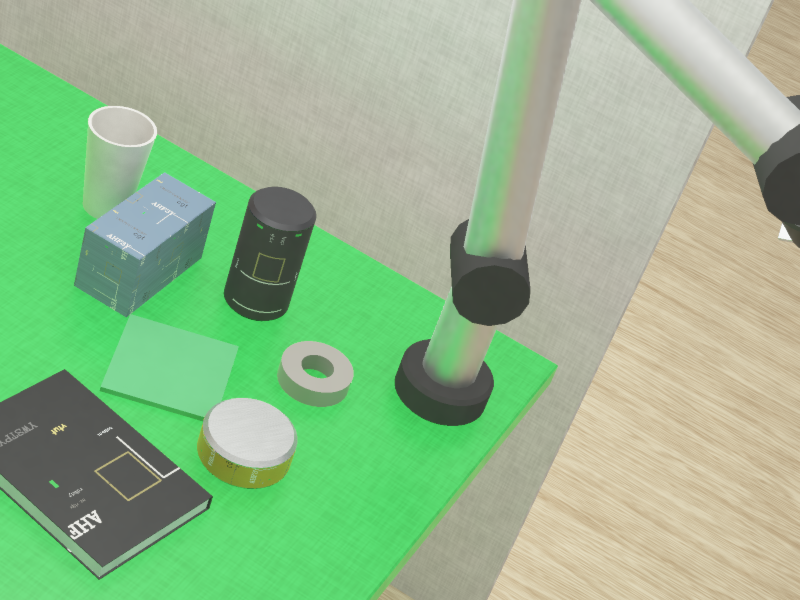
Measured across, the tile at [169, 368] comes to 0.1 meters.
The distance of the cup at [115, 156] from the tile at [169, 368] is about 0.2 meters.
